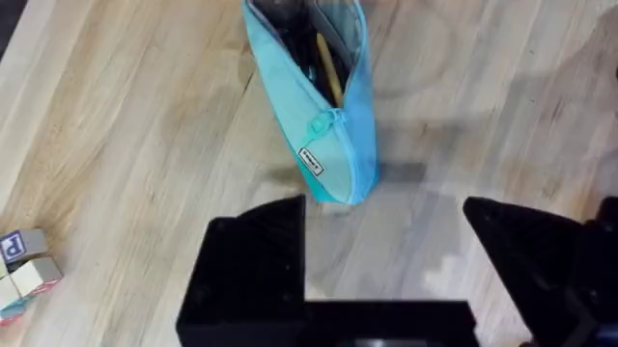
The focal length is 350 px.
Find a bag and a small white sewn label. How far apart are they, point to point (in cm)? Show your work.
Bag: at (329, 133), depth ~ 31.7 cm
Small white sewn label: at (310, 162), depth ~ 35.6 cm
Gap across the image ~ 3.0 cm
Depth gap = 35.6 - 31.7 = 3.9 cm
Distance = sqrt(gap across the image**2 + depth gap**2) = sqrt(3.0**2 + 3.9**2) = 4.9 cm
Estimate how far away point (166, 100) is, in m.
0.426
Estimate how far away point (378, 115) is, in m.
0.401
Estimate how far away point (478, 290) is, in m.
0.375
